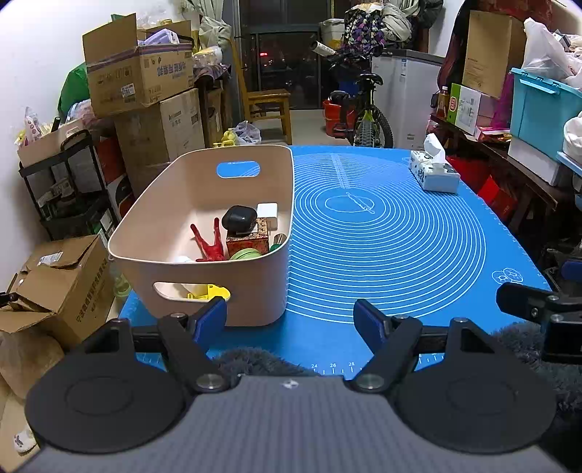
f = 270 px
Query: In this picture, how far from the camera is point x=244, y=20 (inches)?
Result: 82.6 inches
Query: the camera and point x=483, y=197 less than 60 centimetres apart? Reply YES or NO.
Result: NO
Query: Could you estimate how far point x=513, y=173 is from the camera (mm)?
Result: 723 millimetres
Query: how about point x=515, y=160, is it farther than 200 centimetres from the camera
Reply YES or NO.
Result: NO
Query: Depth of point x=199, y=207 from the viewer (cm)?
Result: 48.7 centimetres
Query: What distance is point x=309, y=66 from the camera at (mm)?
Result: 2763 millimetres
